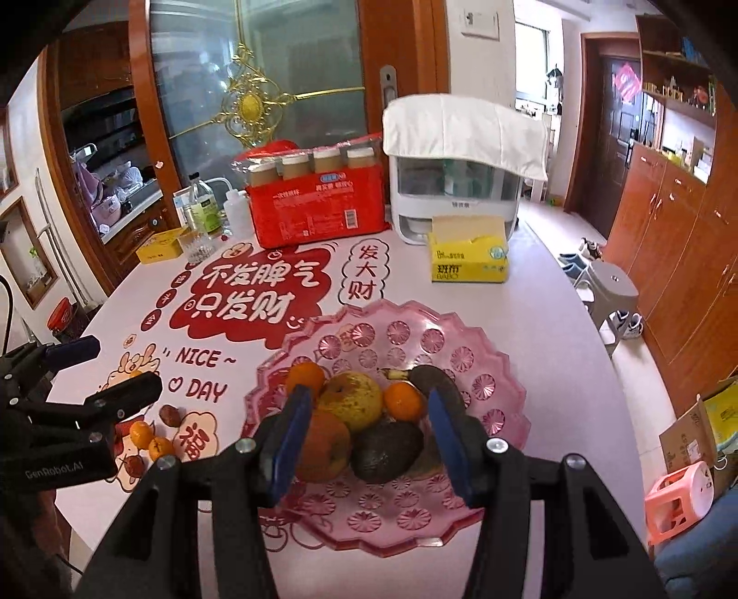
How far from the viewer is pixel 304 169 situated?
19.52 inches

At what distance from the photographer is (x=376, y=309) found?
0.341 m

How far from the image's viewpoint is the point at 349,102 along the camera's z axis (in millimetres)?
522

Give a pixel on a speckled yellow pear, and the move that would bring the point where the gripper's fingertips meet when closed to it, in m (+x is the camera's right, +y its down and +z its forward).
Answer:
[353,399], offset (-0.017, 0.042, 0.131)

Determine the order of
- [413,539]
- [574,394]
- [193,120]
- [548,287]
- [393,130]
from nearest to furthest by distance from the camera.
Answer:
[413,539] < [574,394] < [393,130] < [548,287] < [193,120]

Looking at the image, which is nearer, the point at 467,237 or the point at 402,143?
the point at 402,143

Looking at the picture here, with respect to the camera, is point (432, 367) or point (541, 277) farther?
point (541, 277)

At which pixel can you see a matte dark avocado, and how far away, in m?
(385, 449), 0.231 m

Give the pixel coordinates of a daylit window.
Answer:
(533, 69)

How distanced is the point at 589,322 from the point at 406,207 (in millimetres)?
387

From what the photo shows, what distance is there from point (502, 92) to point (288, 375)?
27.21 inches

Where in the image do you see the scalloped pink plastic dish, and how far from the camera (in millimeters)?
(489, 383), 272 millimeters

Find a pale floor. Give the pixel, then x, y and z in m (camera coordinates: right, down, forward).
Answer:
(549, 221), at (1.683, -0.895, 2.144)

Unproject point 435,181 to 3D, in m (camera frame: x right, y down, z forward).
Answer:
(0.116, -0.242, 0.453)

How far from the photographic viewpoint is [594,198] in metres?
1.989

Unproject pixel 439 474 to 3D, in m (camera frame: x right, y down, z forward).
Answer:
(0.067, 0.151, 0.235)

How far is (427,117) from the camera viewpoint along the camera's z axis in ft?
1.215

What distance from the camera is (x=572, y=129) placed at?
1.811 m

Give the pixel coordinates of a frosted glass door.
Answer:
(258, 92)

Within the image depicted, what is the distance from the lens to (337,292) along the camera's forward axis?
46.7 cm

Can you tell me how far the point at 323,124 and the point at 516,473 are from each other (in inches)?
28.90

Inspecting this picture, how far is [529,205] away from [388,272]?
2.696 metres

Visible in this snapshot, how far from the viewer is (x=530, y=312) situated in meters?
0.402
